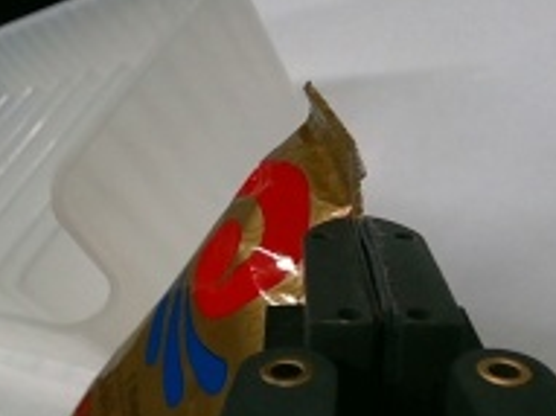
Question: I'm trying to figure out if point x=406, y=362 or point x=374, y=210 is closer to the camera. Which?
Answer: point x=406, y=362

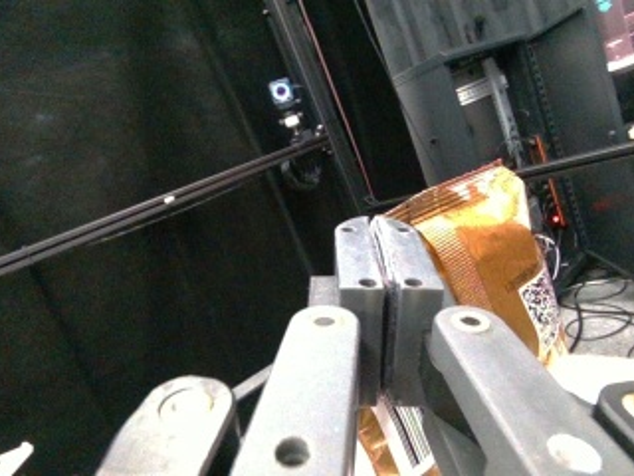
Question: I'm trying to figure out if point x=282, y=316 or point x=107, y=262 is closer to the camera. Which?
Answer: point x=107, y=262

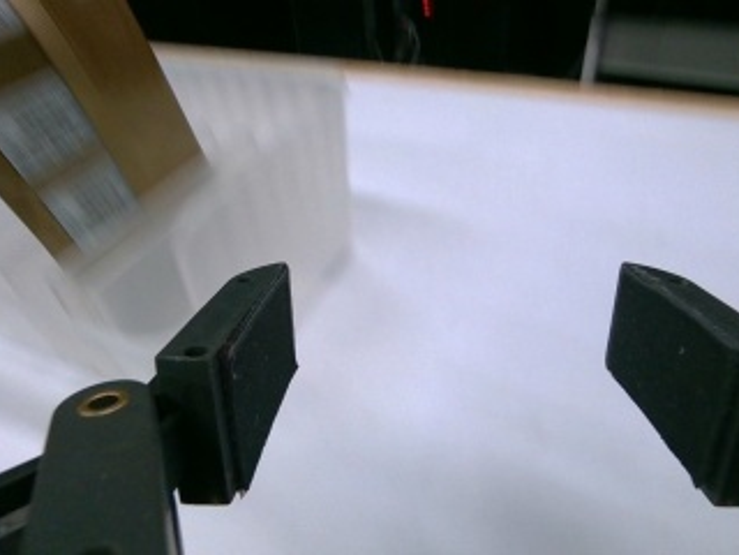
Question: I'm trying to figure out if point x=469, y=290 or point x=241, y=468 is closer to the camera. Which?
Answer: point x=241, y=468

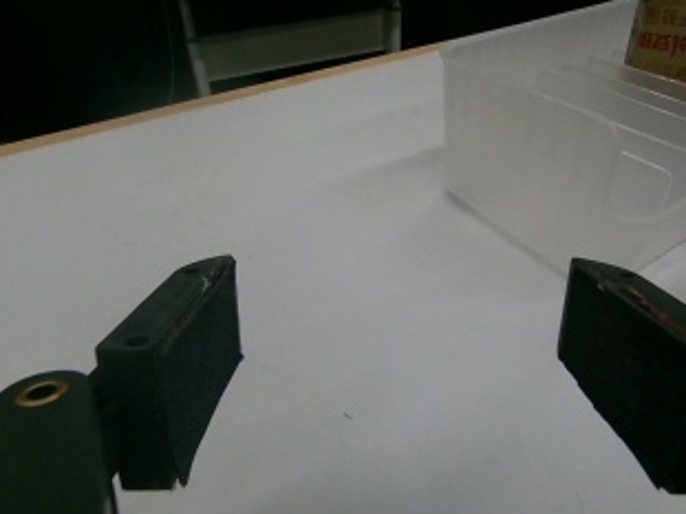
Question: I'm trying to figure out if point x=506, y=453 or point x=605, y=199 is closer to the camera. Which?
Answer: point x=506, y=453

